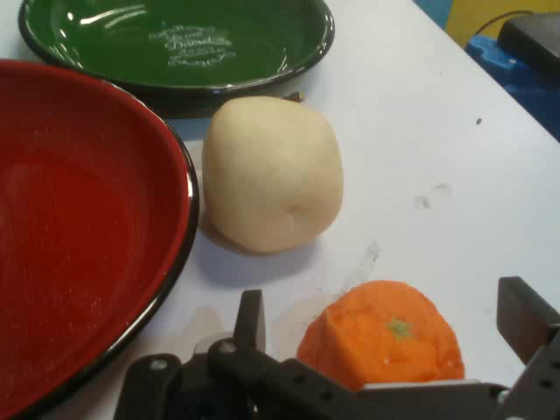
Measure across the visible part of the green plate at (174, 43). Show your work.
Real span ≈ 19.1 cm
Opposite edges: (33, 51), (327, 51)
Span in the image = 327 - 33 = 294 px
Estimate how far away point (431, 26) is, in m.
0.491
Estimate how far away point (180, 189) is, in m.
0.250
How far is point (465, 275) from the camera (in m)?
0.275
